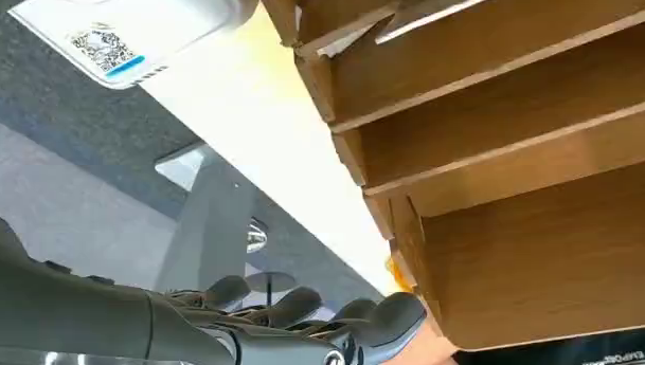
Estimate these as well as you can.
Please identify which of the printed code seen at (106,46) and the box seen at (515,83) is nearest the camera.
The box
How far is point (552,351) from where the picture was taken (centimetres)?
Approx. 68.4 cm
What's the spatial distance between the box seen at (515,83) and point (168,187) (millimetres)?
Approx. 1609 mm
